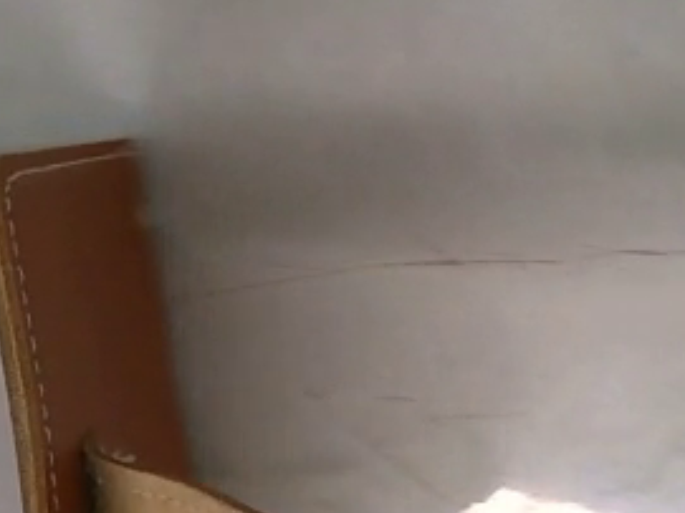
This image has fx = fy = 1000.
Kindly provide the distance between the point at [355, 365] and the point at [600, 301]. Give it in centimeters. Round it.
5 centimeters

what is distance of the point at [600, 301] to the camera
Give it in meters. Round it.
0.16 meters

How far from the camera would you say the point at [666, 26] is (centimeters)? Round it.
15 centimeters

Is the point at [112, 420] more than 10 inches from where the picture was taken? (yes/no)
no

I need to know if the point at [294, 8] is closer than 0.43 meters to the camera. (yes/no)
yes

